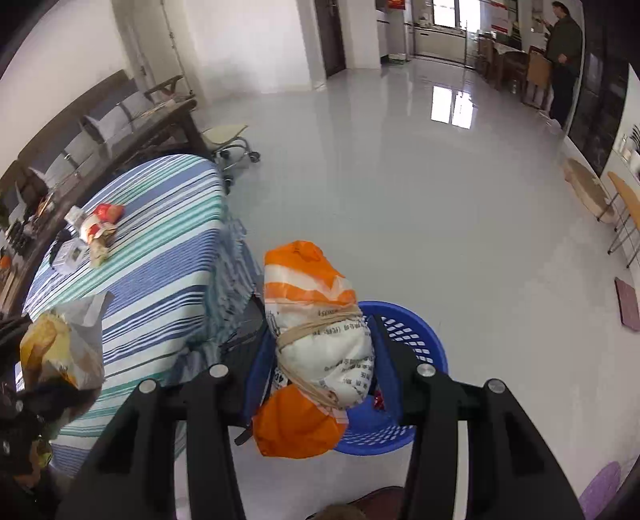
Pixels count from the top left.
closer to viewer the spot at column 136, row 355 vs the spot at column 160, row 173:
the spot at column 136, row 355
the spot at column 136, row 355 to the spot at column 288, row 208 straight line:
0.85 metres
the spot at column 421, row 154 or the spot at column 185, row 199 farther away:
the spot at column 421, row 154
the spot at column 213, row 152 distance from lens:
0.98 metres
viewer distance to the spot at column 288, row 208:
0.97 metres
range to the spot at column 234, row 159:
1.23 metres
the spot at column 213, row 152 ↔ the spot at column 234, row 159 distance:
0.25 metres
